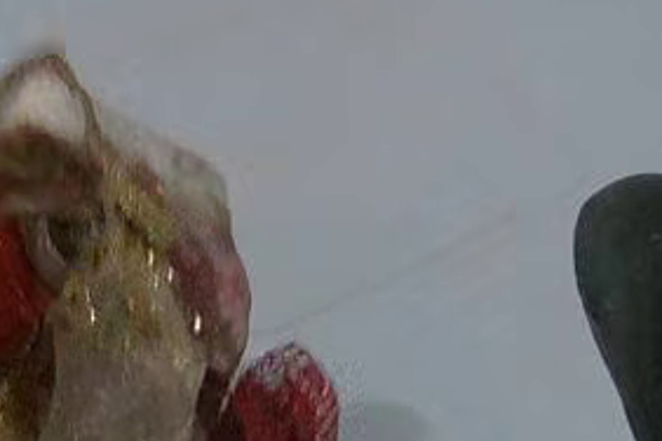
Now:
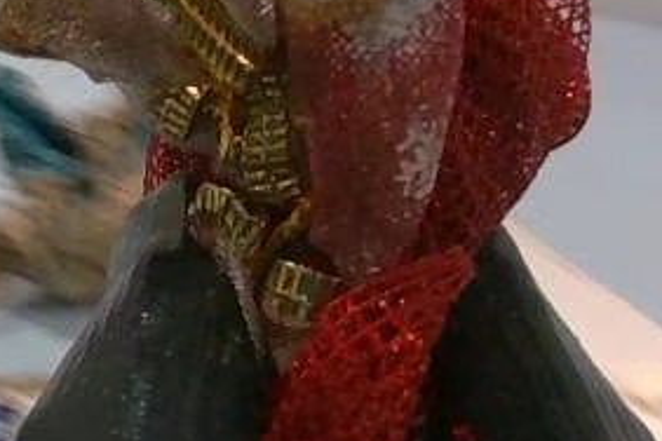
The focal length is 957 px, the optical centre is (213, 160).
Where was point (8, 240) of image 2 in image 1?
out of view
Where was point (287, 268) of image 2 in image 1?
moved
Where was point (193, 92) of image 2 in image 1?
moved
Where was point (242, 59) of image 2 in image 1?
moved
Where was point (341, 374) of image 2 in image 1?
moved
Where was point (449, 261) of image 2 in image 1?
on the gripper
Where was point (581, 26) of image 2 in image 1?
moved
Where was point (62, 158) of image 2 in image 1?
out of view
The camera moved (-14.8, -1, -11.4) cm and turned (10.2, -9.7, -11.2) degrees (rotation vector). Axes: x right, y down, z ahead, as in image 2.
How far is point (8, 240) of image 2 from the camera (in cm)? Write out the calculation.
Match in image 1: out of view, so can't triangulate
Depth by eye ≈ 28.4 cm
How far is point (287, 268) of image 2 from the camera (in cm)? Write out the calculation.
Match in image 1: it moved, so can't triangulate
Depth by eye ≈ 6.5 cm
